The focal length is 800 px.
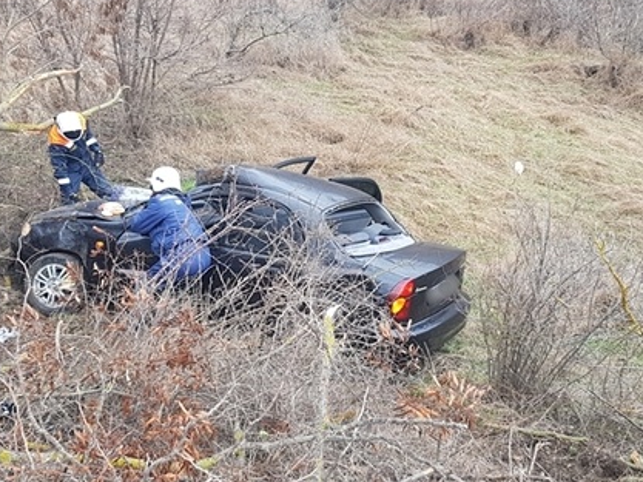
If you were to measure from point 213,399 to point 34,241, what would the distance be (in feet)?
12.1

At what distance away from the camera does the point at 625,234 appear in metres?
10.2

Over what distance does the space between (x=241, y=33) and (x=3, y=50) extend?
578 cm

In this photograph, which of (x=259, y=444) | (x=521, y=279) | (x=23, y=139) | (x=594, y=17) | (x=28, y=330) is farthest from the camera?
(x=594, y=17)

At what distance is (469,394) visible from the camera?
3.94 m

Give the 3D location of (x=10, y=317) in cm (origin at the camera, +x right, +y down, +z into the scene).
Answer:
(-158, 39, 406)

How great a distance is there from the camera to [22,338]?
460 cm

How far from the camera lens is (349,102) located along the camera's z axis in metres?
14.1

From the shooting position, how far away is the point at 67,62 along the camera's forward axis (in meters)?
10.4

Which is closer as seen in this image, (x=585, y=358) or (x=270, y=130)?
(x=585, y=358)

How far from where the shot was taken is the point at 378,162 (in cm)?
1148

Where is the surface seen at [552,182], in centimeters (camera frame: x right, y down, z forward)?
(343, -87, 1179)

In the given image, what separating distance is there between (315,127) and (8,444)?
9.20 metres

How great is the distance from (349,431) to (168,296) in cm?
145

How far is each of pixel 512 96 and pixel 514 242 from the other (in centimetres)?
656

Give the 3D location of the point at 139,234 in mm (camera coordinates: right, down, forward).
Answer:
(-1602, -54, 7063)

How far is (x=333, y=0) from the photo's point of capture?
18160mm

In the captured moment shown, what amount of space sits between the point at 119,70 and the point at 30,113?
1319mm

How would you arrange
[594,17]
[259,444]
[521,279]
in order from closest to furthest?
[259,444] < [521,279] < [594,17]

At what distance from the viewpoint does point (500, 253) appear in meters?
9.40

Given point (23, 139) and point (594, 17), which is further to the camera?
point (594, 17)

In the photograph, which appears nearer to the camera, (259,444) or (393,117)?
(259,444)

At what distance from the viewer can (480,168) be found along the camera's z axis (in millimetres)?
11884
